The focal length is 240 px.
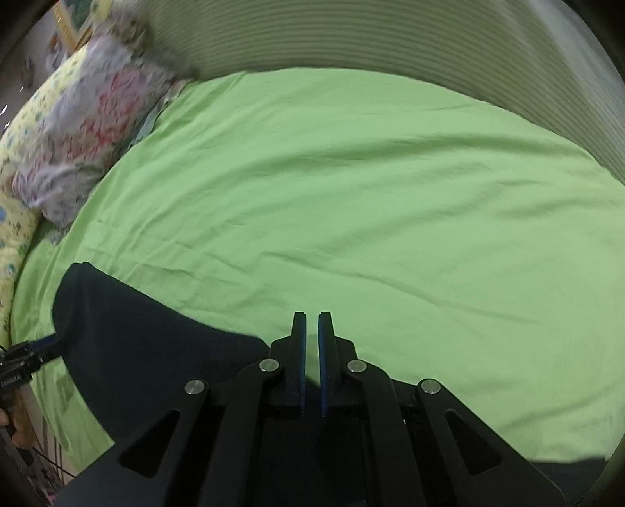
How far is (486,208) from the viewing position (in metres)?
0.16

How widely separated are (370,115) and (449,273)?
15.9 centimetres

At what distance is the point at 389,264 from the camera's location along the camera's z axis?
0.513 ft

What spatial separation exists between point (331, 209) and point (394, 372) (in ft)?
0.40

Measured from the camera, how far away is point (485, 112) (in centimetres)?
17.3

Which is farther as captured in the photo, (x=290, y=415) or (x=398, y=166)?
(x=398, y=166)

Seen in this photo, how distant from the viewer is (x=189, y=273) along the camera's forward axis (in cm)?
17.4

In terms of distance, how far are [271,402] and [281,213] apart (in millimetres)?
142

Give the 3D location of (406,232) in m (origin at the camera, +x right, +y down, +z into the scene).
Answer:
(0.069, -0.019, 0.164)

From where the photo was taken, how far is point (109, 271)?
0.20 m

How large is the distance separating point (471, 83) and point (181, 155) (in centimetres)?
35.3

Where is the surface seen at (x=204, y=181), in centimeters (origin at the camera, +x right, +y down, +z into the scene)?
(-10.2, -7.5, 20.7)

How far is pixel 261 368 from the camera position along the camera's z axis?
7.7 cm

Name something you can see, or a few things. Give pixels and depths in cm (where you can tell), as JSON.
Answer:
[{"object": "green sheet", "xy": [351, 194], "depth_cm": 17.7}, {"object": "floral pillow", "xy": [81, 129]}, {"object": "pants", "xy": [148, 351]}, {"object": "white ribbed headboard", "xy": [351, 35]}, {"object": "yellow patterned blanket", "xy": [15, 218]}]

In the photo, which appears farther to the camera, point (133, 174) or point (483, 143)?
point (133, 174)

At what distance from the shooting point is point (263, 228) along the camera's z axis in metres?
0.18

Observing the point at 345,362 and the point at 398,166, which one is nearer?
the point at 345,362

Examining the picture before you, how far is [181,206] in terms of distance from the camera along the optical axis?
202 millimetres
